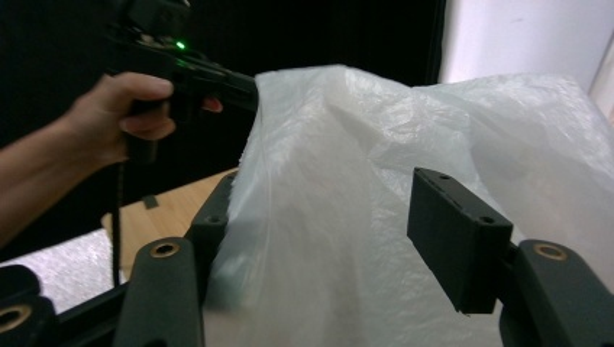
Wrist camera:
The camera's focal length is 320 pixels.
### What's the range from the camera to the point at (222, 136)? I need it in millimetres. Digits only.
1414

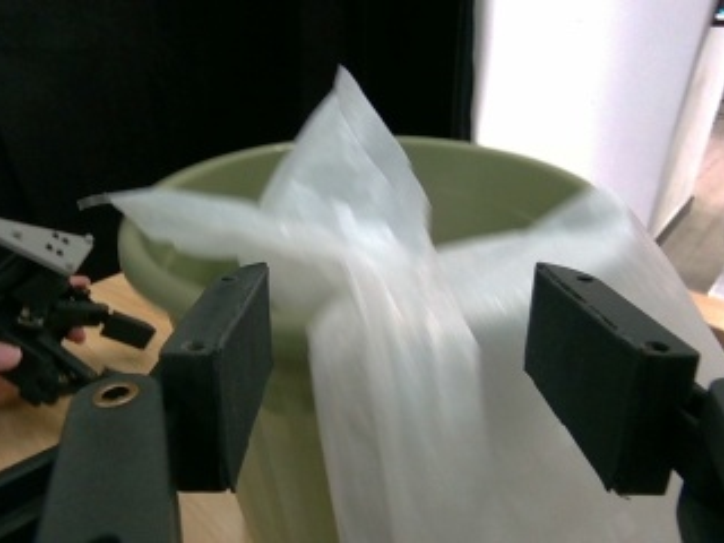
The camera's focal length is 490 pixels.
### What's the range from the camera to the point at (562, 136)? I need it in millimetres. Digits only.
1764

